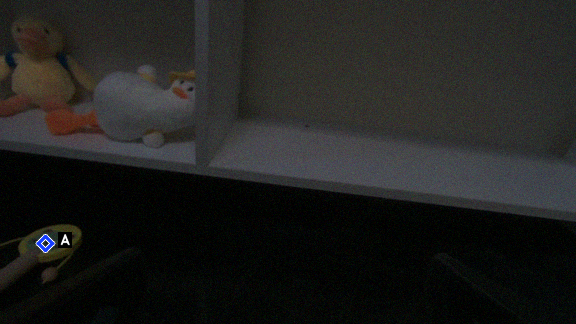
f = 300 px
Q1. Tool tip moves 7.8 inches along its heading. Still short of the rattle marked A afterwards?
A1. No.

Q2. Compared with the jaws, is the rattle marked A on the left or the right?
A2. Left.

